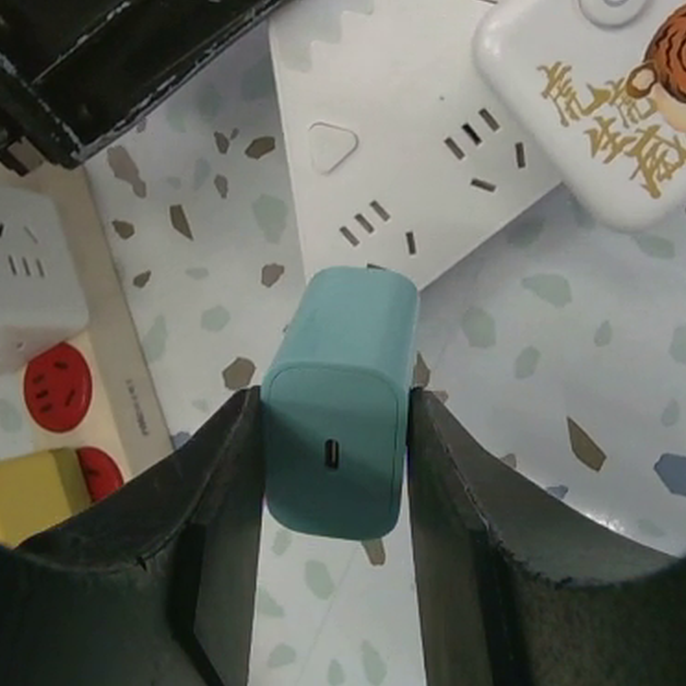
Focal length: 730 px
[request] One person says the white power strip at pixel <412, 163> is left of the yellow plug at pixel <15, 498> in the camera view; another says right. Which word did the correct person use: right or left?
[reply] Right
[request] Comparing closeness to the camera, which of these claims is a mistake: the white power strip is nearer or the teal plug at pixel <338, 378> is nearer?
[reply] The white power strip is nearer
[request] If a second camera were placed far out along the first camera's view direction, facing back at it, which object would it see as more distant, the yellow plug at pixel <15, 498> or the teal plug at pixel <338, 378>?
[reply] The teal plug
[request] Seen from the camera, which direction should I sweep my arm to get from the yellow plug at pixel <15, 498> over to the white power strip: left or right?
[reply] Right
